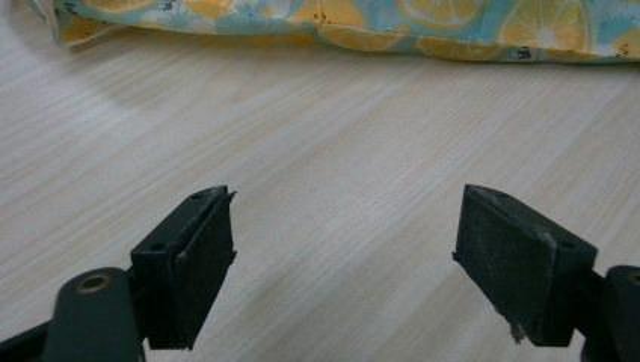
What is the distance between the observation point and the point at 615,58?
0.230 m

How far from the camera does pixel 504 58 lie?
0.776 ft

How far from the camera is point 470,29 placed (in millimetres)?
235

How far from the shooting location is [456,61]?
0.242 metres

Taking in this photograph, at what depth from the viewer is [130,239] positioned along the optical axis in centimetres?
16.1

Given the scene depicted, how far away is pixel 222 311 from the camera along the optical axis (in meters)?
0.143

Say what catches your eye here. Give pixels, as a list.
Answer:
- folded cloth (363, 26)

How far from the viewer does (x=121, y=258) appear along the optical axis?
0.155m
